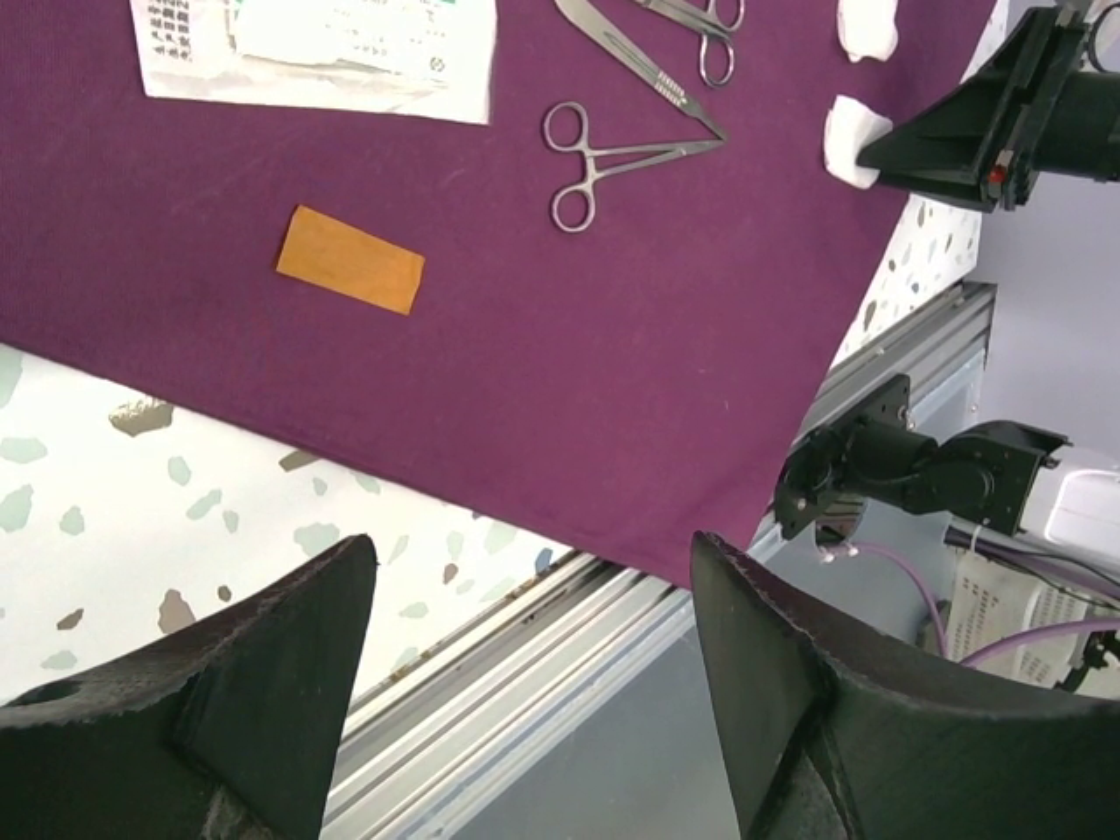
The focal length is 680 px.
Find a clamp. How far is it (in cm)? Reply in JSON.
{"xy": [592, 161], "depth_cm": 32.2}
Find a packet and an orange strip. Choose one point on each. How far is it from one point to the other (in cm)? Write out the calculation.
Packet: pixel (315, 44), depth ≈ 23.0 cm
Orange strip: pixel (350, 259), depth ≈ 26.0 cm
Gap across the image ≈ 6.7 cm
Depth gap = 26.0 - 23.0 = 3.0 cm
Distance = √(gap across the image² + depth gap²) = √(6.7² + 3.0²) = 7.3 cm
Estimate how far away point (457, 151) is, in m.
0.278
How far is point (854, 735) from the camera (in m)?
0.068
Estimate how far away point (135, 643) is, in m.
0.250
